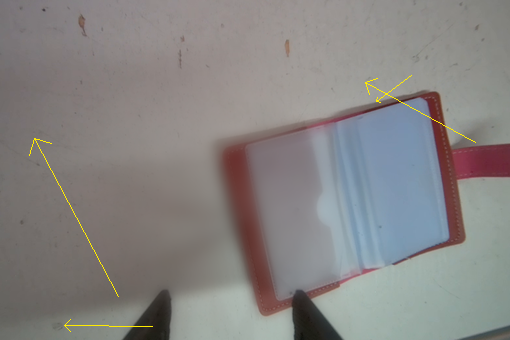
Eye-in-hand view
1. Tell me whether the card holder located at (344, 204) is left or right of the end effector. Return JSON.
{"estimate": "right"}
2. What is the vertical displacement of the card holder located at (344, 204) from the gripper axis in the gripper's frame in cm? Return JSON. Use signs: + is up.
{"up_cm": 0.9}
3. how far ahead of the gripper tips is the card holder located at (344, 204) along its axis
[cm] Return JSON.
{"estimate_cm": 6.1}
